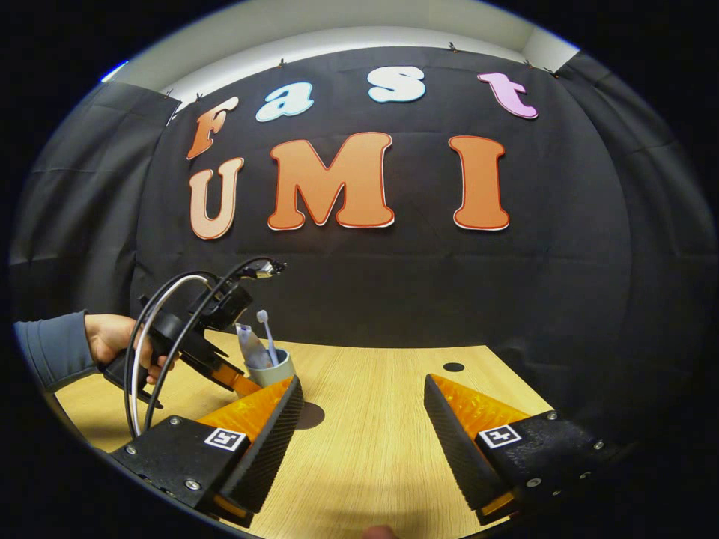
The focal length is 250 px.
### Which one is less deep in the scene, the wooden desktop at (371, 450) or point (524, 325)?
The wooden desktop at (371, 450)

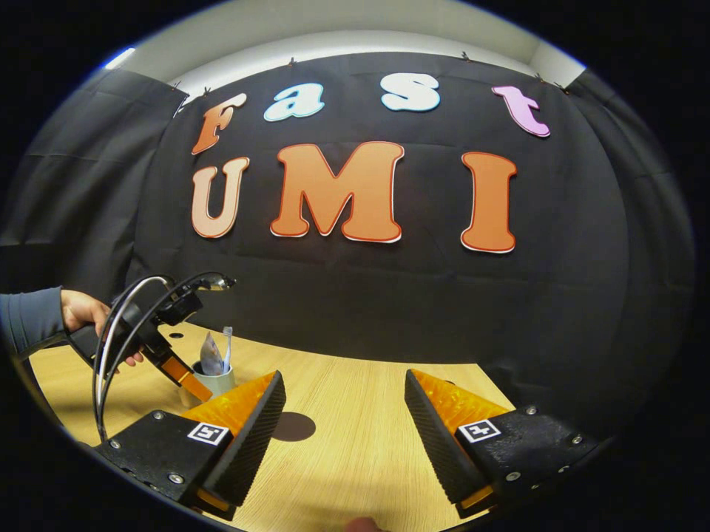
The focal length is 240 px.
### Which one is less deep in the scene, the coaster at (293, 427) or point (346, 389)?
The coaster at (293, 427)

